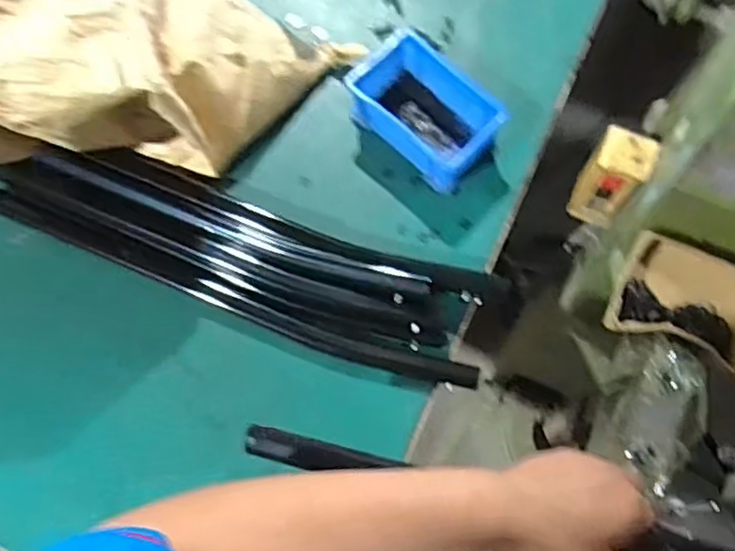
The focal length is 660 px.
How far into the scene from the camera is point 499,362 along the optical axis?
1344mm

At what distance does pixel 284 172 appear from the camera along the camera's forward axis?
735 mm

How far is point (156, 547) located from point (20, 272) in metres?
0.481

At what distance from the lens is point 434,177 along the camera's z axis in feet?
2.296

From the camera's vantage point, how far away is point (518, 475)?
37.9 cm

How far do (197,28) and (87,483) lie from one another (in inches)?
18.24

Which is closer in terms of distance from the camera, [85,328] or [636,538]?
[636,538]

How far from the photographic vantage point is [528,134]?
738 mm

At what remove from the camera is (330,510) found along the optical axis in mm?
337

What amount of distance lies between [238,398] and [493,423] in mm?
762

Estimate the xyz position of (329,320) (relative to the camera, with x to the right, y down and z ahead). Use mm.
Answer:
(-37, 46, 654)

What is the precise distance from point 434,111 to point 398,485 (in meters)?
0.495

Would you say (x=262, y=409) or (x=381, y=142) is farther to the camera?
(x=381, y=142)

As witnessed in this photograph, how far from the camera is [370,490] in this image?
1.132ft

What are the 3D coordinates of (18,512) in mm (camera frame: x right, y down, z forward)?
(-314, 215, 590)

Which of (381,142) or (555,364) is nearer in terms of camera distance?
(381,142)

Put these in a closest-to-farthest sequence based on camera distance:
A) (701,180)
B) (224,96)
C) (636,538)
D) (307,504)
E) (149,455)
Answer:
(307,504) < (636,538) < (701,180) < (149,455) < (224,96)

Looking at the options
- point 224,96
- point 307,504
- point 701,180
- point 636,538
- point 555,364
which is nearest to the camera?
point 307,504

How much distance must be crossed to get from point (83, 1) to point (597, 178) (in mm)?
492

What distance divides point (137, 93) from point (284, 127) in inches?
7.93

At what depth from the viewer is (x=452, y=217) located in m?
0.709

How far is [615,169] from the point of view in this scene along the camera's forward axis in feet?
2.120

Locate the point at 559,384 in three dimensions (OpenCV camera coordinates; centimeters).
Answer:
(38.1, 21.6, 126.6)
